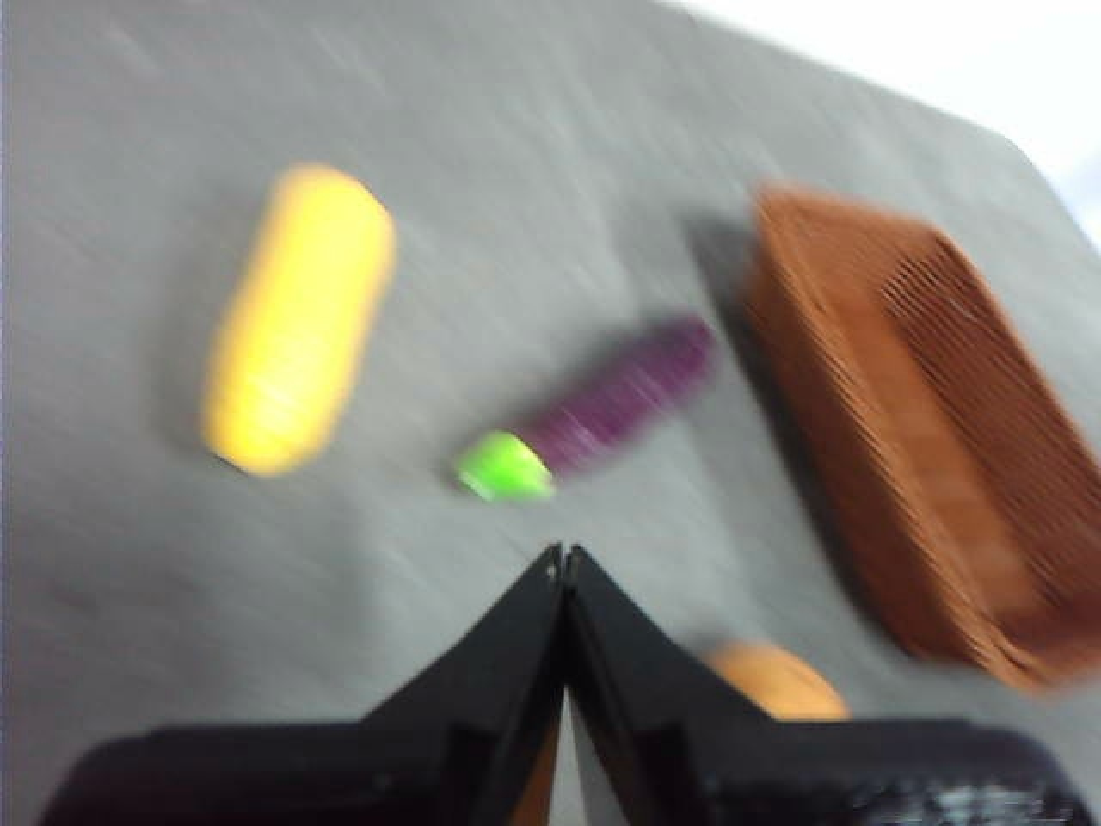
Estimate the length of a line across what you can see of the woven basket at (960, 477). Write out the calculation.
True span: about 28.2 cm
Edges: (840, 202), (1049, 684)
Span in the image = sqrt((1049 - 840)^2 + (684 - 202)^2) = 525 px
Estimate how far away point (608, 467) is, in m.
0.357
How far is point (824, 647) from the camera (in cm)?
36.1
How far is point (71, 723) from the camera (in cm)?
20.9
